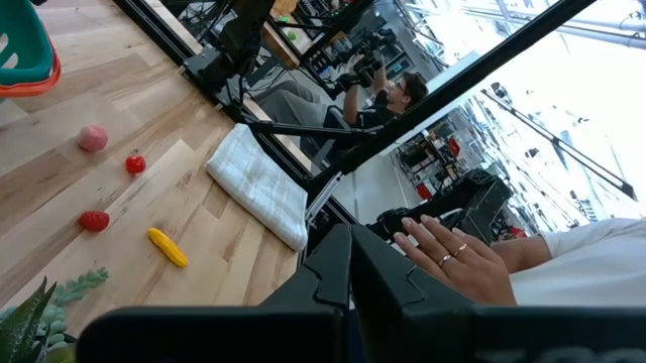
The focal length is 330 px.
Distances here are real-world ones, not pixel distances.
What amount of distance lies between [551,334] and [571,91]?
5.161 m

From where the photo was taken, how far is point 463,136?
4.808 metres

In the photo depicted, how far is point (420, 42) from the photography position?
4.866 m

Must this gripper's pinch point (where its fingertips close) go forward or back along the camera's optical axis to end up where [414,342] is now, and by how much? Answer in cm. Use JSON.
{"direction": "back", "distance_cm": 5.6}

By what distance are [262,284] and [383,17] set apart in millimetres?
5155

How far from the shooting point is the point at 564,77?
401.6 cm

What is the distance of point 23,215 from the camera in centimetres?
32.1

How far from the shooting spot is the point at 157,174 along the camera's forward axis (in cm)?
49.0

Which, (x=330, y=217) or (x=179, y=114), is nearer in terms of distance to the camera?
(x=179, y=114)

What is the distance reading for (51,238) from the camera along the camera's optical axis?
329mm

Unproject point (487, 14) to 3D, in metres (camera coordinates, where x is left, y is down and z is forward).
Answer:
(-2.214, -2.328, 4.430)

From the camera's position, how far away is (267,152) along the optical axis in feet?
2.684

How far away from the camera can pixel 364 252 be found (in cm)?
8.3

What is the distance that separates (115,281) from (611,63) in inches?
183.65

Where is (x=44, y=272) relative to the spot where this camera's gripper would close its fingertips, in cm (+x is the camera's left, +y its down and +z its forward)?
(27.7, 6.5, 19.8)

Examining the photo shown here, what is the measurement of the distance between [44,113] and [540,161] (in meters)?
5.169

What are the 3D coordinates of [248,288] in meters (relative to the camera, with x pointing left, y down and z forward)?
(0.118, 0.161, 0.503)

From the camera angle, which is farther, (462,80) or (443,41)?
(443,41)

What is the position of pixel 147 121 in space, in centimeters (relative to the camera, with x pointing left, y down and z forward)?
(29.5, -10.5, 54.0)

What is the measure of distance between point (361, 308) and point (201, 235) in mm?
452

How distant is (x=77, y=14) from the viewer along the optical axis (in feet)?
1.810

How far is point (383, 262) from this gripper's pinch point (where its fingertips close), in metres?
0.034

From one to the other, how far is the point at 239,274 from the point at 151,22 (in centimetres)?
58.7

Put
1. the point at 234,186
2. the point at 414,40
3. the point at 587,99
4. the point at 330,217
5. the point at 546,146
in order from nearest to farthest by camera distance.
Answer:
1. the point at 234,186
2. the point at 330,217
3. the point at 587,99
4. the point at 546,146
5. the point at 414,40

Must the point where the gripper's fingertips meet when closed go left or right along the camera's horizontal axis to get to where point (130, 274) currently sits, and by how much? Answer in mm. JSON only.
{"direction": "left", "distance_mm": 233}

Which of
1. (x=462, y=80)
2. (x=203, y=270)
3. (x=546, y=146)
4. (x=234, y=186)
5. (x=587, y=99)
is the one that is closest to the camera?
(x=203, y=270)

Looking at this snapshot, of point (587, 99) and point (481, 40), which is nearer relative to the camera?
point (587, 99)
